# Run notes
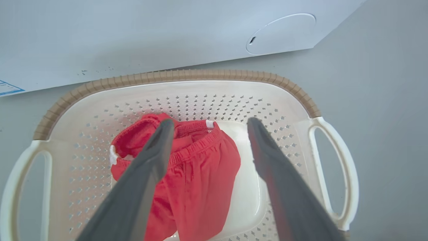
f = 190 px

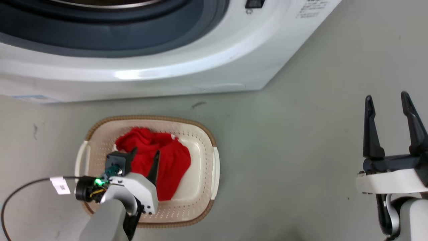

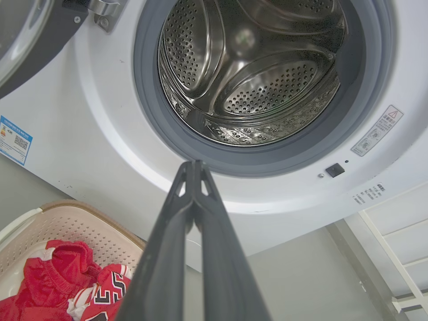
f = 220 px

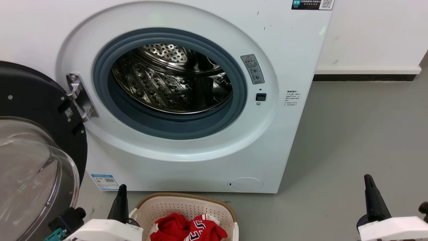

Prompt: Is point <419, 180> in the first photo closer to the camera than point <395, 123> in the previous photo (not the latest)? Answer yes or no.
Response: No.

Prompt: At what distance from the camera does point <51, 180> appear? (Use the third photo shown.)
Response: Around 0.472 m.

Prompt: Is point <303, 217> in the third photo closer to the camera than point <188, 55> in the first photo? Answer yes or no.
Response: No.

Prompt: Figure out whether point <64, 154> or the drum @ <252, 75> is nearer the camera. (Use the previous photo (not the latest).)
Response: Point <64, 154>.

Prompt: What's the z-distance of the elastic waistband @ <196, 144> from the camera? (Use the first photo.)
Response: Around 0.281 m.

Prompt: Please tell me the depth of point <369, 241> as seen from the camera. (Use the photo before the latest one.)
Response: Around 1.762 m.

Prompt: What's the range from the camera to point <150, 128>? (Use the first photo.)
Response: Around 0.265 m.

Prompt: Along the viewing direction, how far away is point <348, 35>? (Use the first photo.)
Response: Around 0.444 m.

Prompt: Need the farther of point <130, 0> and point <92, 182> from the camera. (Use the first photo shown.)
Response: Point <92, 182>.

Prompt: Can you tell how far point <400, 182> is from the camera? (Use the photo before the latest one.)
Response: Around 0.362 m.

